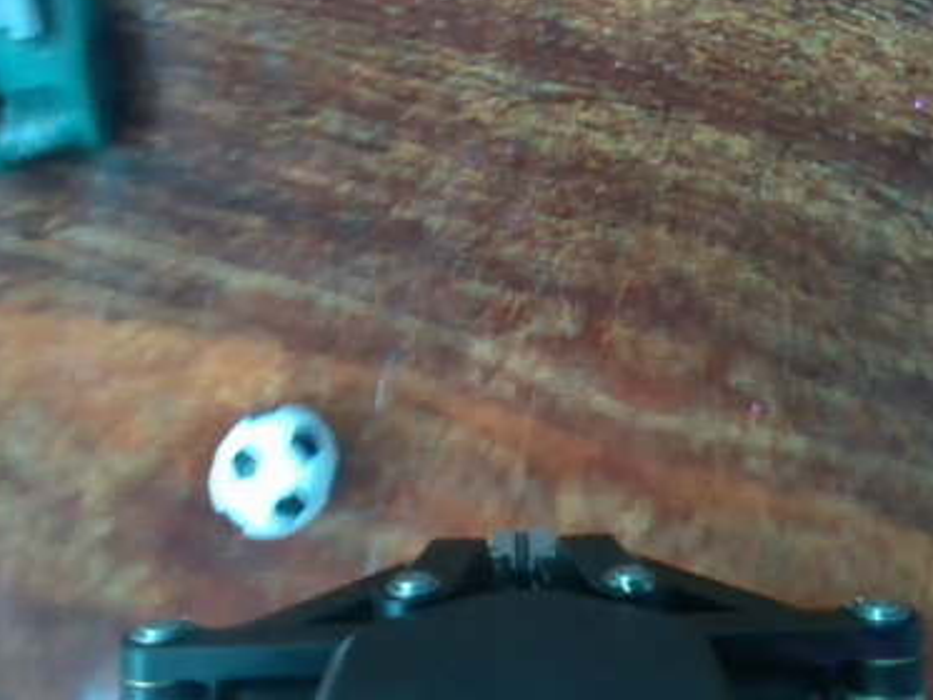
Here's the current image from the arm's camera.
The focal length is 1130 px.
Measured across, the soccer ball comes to 4 centimeters.
